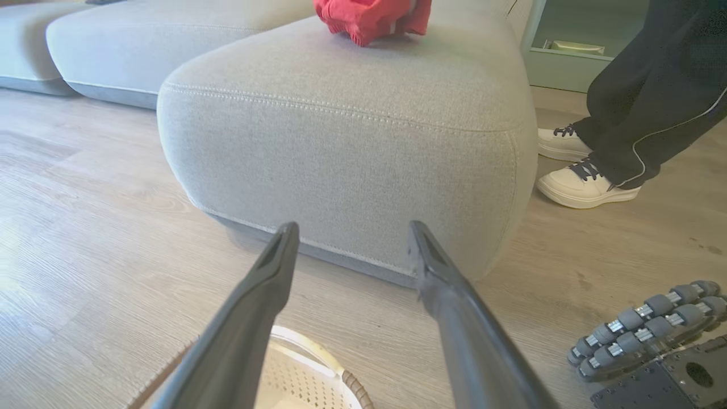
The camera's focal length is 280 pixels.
Prompt: Depth comparison between the point at [154, 293] and the seat at [352, 130]: which is farther? Answer in a sentence.
Response: The point at [154, 293] is further away.

Prompt: What depth does the camera see the point at [573, 34] at? Tell me briefly.
Response: Depth: 54.8 in.

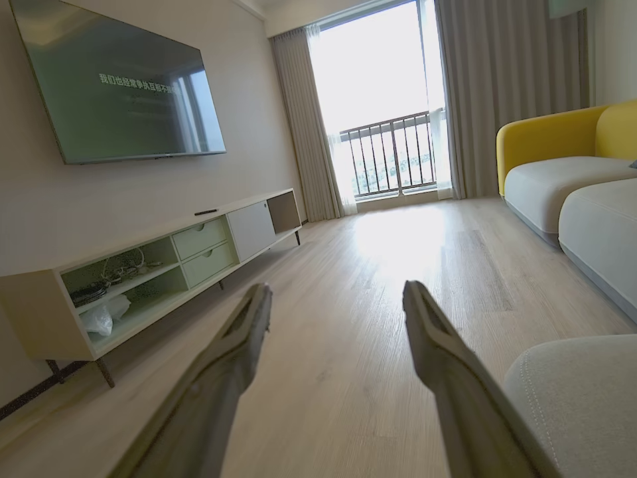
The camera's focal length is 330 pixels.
Prompt: Depth comparison between the point at [125, 384] and the low TV cabinet at [175, 259]: which is farther? Answer in a sentence.
Response: The low TV cabinet at [175, 259] is further away.

Prompt: What depth does the camera see the wall screen at [121, 87] at? Tell me briefly.
Response: Depth: 66.8 in.

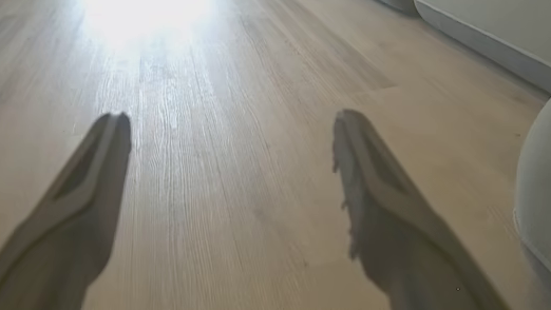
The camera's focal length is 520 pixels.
Prompt: Depth comparison between the point at [69, 31] and the point at [22, 80]: which is farther? Answer in a sentence.
Response: The point at [69, 31] is further away.

Prompt: What depth does the camera see the point at [495, 105] at? Tell me briefly.
Response: Depth: 51.0 in.

